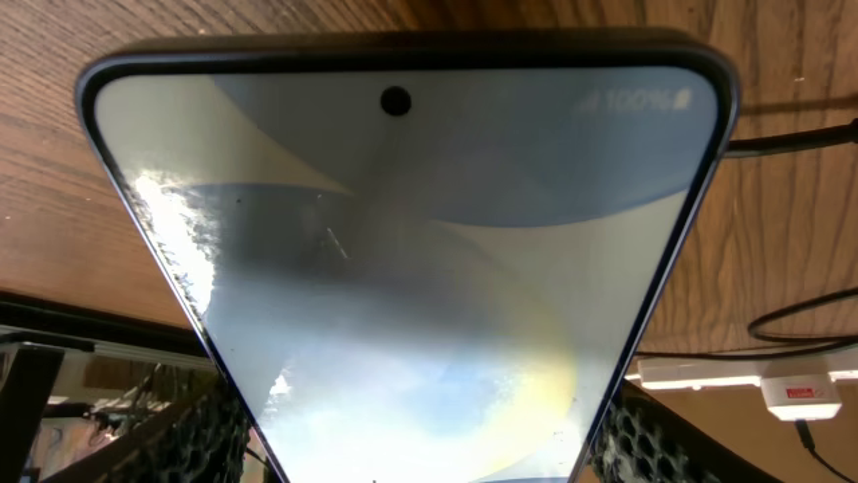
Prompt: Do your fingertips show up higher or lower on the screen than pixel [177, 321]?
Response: lower

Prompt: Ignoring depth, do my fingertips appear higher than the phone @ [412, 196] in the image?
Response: no

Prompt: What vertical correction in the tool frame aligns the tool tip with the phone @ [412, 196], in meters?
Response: 0.052 meters up

